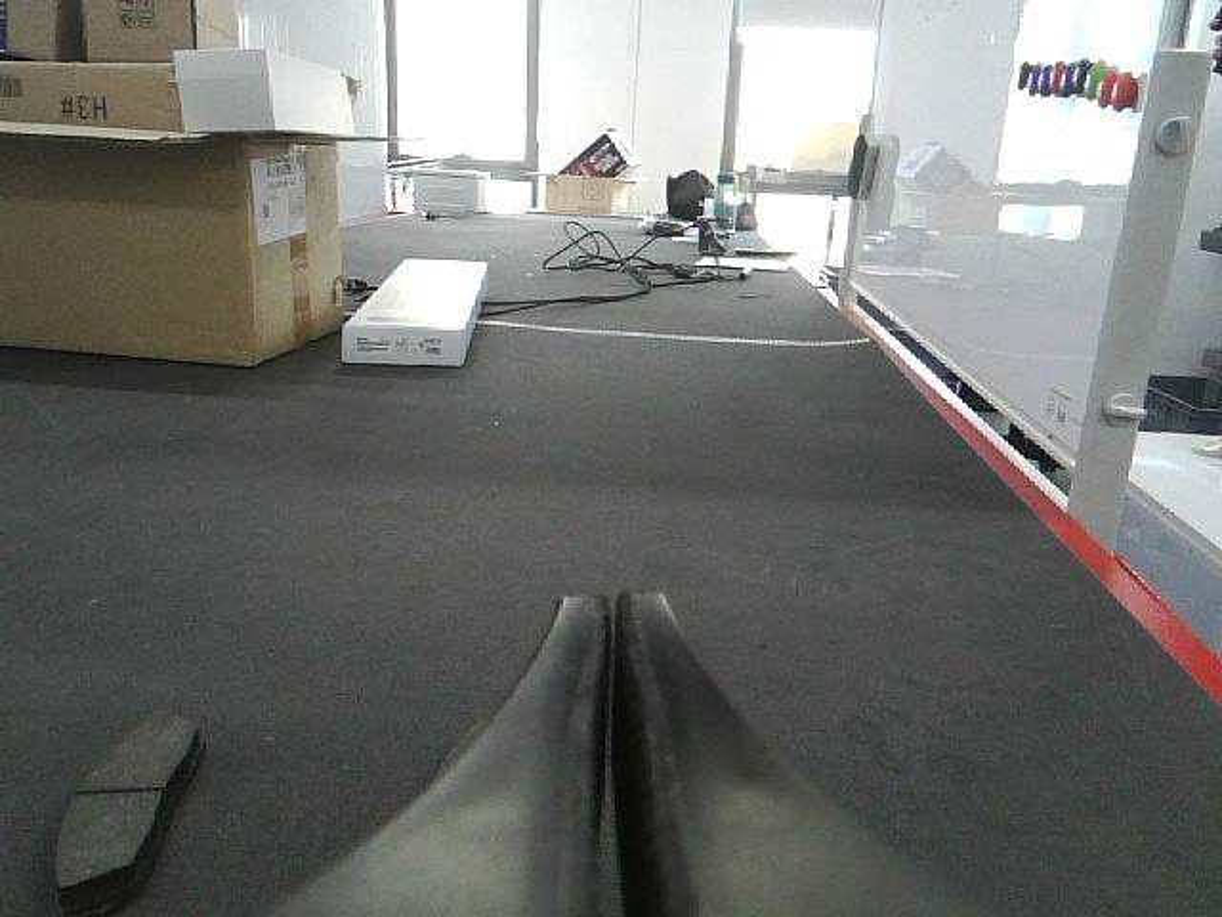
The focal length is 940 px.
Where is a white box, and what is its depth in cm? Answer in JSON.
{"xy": [417, 323], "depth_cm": 110.9}
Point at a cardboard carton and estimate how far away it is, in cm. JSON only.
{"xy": [193, 253], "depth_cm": 102.4}
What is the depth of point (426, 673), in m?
0.485
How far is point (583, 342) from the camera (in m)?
1.287
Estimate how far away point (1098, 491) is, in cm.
73.9
